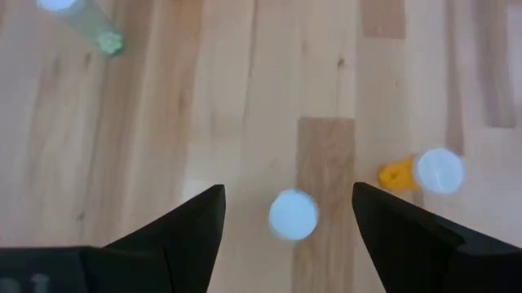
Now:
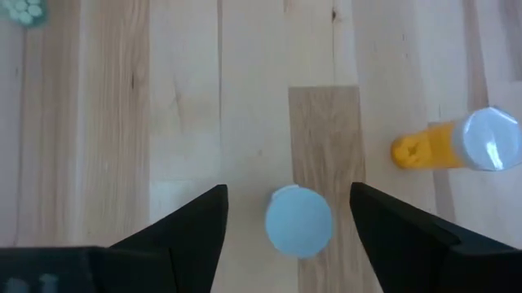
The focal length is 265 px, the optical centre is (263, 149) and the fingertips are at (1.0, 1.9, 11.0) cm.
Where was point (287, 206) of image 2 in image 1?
[288, 209]
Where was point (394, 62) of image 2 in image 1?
[386, 103]
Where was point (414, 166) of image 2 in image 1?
[394, 187]
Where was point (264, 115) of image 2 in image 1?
[277, 137]
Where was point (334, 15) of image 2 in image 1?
[341, 62]
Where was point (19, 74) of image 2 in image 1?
[99, 91]
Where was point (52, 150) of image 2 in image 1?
[116, 150]
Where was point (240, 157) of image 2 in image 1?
[254, 167]
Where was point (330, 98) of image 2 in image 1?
[331, 127]
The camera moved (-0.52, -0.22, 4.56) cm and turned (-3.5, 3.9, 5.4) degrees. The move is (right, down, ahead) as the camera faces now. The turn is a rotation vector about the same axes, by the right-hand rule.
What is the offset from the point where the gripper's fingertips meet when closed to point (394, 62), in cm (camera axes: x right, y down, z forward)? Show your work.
Match in image 1: (386, 103)
Lens distortion: small
Without the rotation = (386, 103) rotated by (3.5, -3.9, -5.4) degrees = (361, 77)
Disparity in x = 361 - 394 = -33 px
Pixels from centre = 361 - 263 = 98 px
Depth = (focal length × move right - pixels from centre × move ahead) / disparity = (265 × (-0.52) - 98 × 4.56) / (-33) = (-137.8 - 446.88) / (-33) = -584.68 / (-33) = 17.7 cm
Right of the camera = (x - centre x) × depth / focal length = (394 - 263) × 17.7 / 265 = 8.7 cm
Down from the camera = (y - centre y) × depth / focal length = (62 - 149) × 17.7 / 265 = -5.8 cm
From the fingertips = (right, down, depth) - fingertips = (8.7, -5.8, 17.7) - (1.0, 1.9, 11.0) = (7.7, -7.7, 6.7) cm
Between the fingers? no
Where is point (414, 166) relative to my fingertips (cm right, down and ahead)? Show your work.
Match in image 1: (394, 187)
Lens distortion: small
Without the rotation = (394, 187) rotated by (3.5, -3.9, -5.4) degrees = (374, 159)
Disparity in x = 374 - 414 = -40 px
Pixels from centre = 374 - 263 = 111 px
Depth = (focal length × move right - pixels from centre × move ahead) / disparity = (265 × (-0.52) - 111 × 4.56) / (-40) = (-137.8 - 506.16) / (-40) = -643.96 / (-40) = 16.1 cm
Right of the camera = (x - centre x) × depth / focal length = (414 - 263) × 16.1 / 265 = 9.2 cm
Down from the camera = (y - centre y) × depth / focal length = (166 - 149) × 16.1 / 265 = 1.0 cm
From the fingertips = (right, down, depth) - fingertips = (9.2, 1.0, 16.1) - (1.0, 1.9, 11.0) = (8.2, -0.9, 5.1) cm
Between the fingers? no
